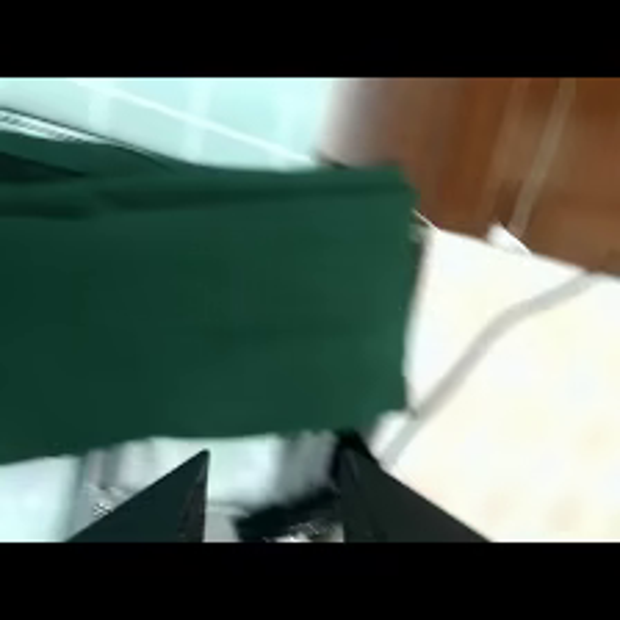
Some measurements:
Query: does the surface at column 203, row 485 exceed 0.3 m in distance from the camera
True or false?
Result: false
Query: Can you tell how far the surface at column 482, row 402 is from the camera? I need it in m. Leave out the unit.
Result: 0.447
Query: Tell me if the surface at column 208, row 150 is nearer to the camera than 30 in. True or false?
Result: true
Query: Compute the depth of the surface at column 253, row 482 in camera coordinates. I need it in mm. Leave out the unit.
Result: 377
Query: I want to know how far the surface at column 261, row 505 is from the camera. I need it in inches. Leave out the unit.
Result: 15.0
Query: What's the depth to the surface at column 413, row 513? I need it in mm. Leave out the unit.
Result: 146
